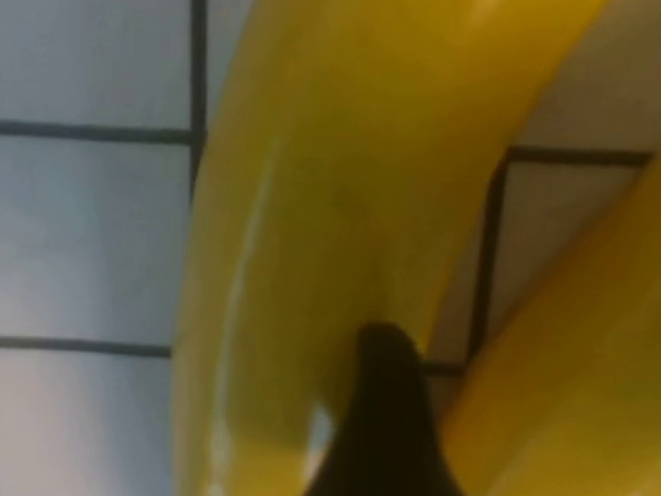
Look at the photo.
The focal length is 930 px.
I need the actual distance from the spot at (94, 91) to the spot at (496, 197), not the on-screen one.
About 7.0 centimeters
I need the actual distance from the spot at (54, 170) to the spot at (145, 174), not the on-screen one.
About 1.6 centimeters
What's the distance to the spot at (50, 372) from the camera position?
About 17.5 centimeters
